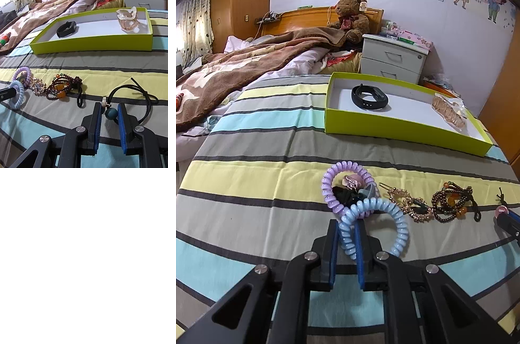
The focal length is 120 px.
Q1. When you look at this picture and think about how far things are from the camera, which would you say is nearer, the point at (x=20, y=125) or the tray @ (x=93, y=43)?
A1. The point at (x=20, y=125)

Q2. how far away is the point at (x=79, y=102) from the camera in this shot
Answer in inches.
A2. 6.3 in

Q3. camera to the point at (x=16, y=104) distance pls
Answer in inches.
A3. 7.6 in

Q4. What's the camera's distance to the point at (x=72, y=69), in inches?
A4. 8.1 in

